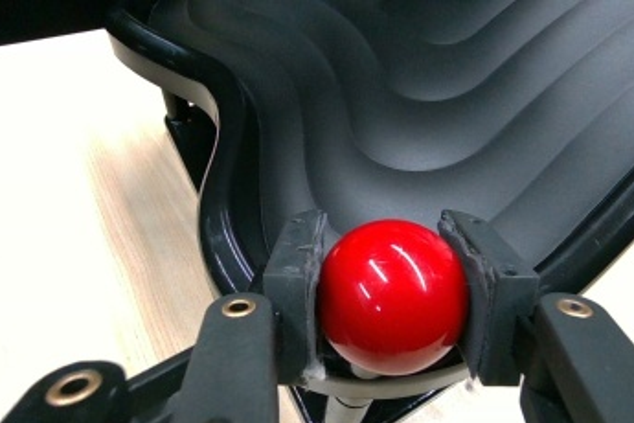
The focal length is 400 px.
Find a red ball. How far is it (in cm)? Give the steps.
Location: (392, 289)
Edges: (393, 221), (393, 374)
Size in the image = 374 - 221 = 153 px
Real size ≈ 3.0 cm
Distance from the camera = focal length * real size / size in the image = 400 * 3.0 / 153 = 7.8 cm
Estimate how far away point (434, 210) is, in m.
0.13
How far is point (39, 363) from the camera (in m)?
0.20
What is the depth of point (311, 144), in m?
0.15
